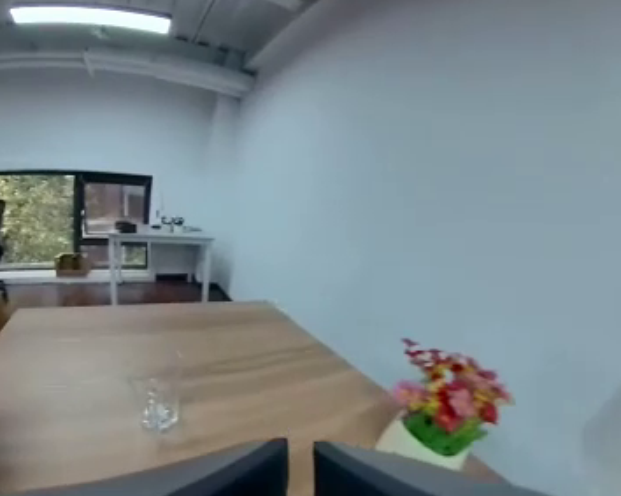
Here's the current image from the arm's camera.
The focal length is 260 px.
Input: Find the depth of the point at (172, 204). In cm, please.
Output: The camera is 319.4cm from the point at (172, 204).
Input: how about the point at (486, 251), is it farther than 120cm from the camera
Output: Nope.
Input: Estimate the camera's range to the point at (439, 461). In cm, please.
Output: Somewhere near 24.6cm.
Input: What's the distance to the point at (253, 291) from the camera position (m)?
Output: Its depth is about 2.164m.
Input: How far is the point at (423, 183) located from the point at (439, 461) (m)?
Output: 0.945m
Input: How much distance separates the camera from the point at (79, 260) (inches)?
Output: 105.6in or so.
